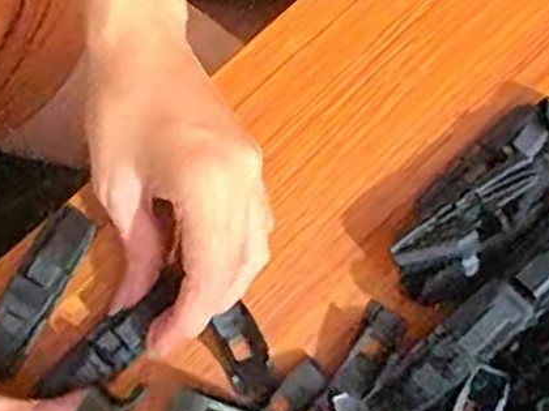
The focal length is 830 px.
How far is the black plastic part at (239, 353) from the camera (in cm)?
34.8
